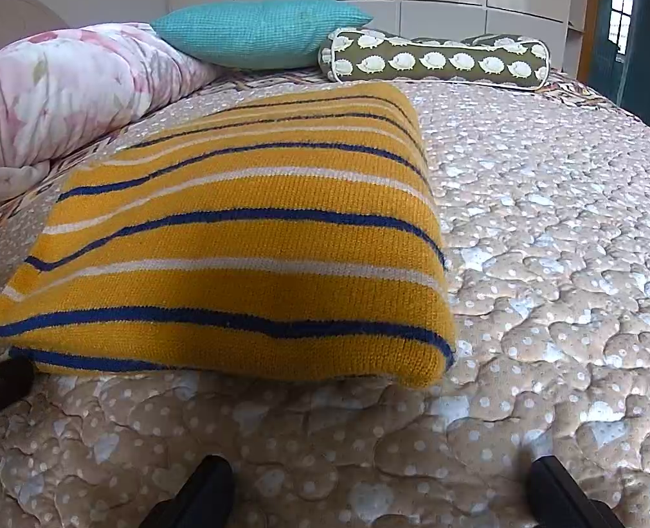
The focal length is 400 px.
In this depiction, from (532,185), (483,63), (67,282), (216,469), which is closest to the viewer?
(216,469)

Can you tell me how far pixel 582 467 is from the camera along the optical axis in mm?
90

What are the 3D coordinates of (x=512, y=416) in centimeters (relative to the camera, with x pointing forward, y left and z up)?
(11.0, -6.0, -4.8)

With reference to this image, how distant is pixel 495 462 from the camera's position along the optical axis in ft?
0.319

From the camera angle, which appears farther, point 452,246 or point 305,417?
point 452,246

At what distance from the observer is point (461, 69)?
617mm

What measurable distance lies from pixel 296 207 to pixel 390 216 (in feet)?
0.107

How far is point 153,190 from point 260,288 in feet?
0.282

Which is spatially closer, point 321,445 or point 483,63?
point 321,445

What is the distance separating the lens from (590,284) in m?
0.161

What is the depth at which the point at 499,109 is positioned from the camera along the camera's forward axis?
1.465 feet

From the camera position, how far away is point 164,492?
100mm

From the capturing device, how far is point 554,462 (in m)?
0.085

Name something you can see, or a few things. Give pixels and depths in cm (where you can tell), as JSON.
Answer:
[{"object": "green bolster", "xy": [439, 62], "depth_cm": 61.5}, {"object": "pink floral duvet", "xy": [2, 114]}, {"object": "quilted bed", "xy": [613, 358], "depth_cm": 12.3}, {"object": "folded yellow sweater", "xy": [240, 242], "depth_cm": 13.1}, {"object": "teal pillow", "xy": [259, 30], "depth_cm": 66.1}]

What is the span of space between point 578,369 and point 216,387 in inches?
5.30

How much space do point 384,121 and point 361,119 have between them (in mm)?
12

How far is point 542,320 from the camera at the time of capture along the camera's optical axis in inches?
5.64

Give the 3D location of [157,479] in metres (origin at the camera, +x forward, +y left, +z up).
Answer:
(0.105, 0.057, -0.065)
